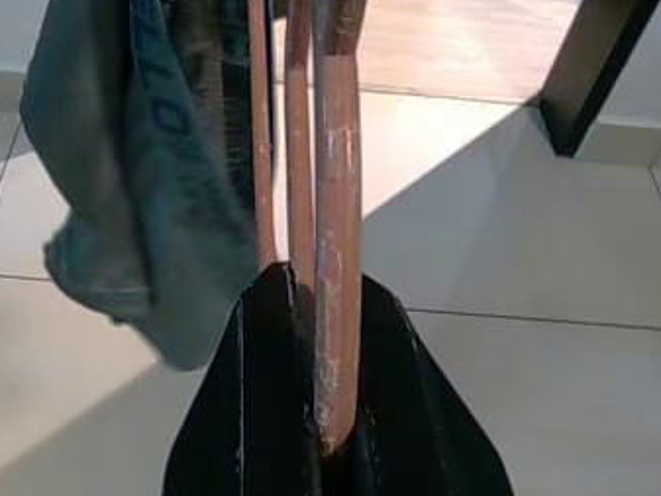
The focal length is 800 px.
Estimate the distance between the camera and pixel (51, 432).
Options: 56.2 cm | 94.1 cm
94.1 cm
Tell me the distance between pixel (273, 412) and pixel (540, 144).
Options: 130.4 cm | 265.5 cm | 64.1 cm
130.4 cm
I want to know how far pixel (273, 412) is from the camera.
Options: 11.3 cm | 7.2 cm
7.2 cm
